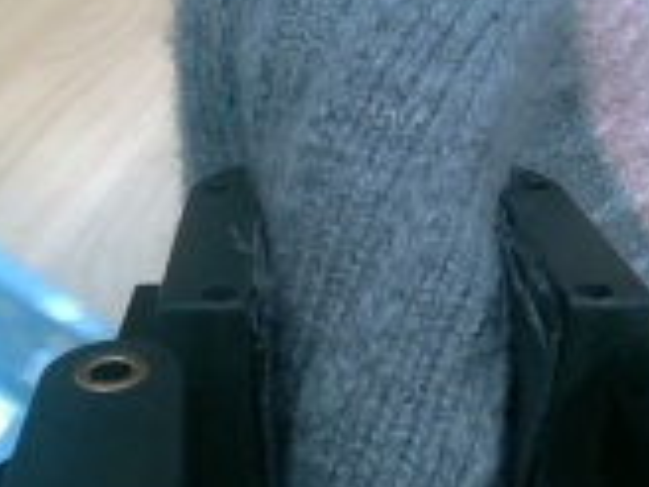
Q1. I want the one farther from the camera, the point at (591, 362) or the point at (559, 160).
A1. The point at (559, 160).

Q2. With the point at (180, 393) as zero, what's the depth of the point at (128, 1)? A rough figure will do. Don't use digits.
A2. Twenty-seven centimetres.

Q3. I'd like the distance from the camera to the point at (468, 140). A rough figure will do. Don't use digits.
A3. Nine centimetres.

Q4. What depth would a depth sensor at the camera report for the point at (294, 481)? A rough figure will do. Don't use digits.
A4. Nine centimetres.

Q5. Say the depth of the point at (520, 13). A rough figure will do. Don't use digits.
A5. Nine centimetres.

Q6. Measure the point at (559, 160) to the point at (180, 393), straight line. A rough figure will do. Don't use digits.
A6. Six centimetres.

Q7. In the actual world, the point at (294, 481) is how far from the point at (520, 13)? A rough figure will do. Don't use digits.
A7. Six centimetres.

